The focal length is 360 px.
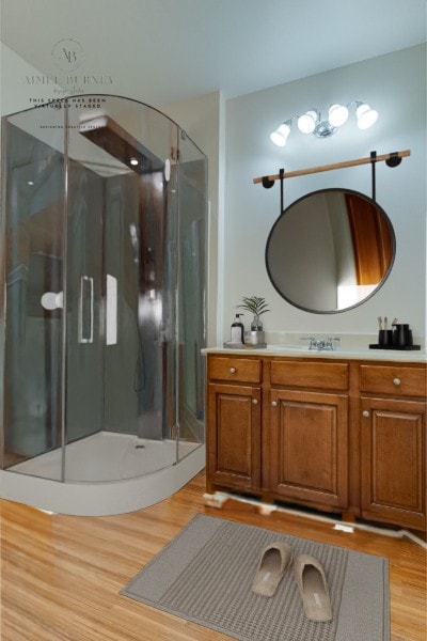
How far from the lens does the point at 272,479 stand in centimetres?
194

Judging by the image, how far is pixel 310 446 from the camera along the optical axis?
1.85m

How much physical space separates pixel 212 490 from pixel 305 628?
96cm

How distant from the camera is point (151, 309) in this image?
221 cm

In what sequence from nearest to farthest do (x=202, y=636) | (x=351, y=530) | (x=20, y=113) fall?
(x=202, y=636) → (x=351, y=530) → (x=20, y=113)

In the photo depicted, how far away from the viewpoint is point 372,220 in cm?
222

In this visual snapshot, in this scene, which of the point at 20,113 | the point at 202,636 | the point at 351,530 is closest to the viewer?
the point at 202,636

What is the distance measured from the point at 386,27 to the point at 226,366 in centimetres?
210

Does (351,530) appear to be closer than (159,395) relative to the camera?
Yes

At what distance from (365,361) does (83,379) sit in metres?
1.67

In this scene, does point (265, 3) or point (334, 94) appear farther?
point (334, 94)

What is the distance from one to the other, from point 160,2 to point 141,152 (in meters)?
0.74

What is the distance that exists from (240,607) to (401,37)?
294 cm

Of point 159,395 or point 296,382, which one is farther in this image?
point 159,395

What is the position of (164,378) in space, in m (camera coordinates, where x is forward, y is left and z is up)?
(2.30, 0.31, -0.37)

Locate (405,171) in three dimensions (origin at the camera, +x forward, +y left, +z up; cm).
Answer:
(214, -113, 88)

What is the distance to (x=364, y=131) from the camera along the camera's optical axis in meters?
2.26

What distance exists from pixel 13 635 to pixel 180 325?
1627 mm

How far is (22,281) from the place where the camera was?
221cm

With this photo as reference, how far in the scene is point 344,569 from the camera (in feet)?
4.87

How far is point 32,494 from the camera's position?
194cm

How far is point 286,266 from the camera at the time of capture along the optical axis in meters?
2.46

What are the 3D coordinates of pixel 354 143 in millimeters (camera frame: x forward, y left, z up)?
(2283, -887, 1107)
